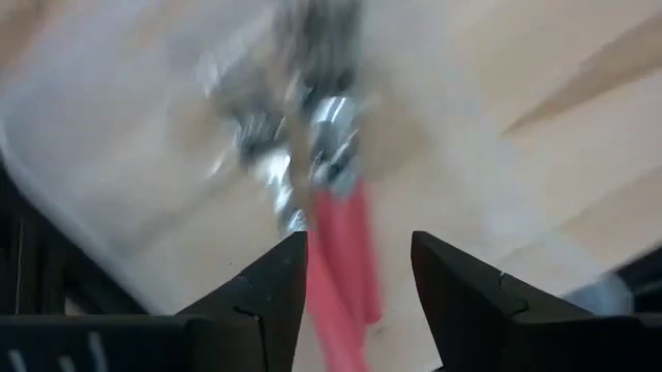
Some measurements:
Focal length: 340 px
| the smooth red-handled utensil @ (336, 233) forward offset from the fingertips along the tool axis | 7.6 cm. |
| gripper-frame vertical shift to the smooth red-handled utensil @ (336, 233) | 3.4 cm down. |
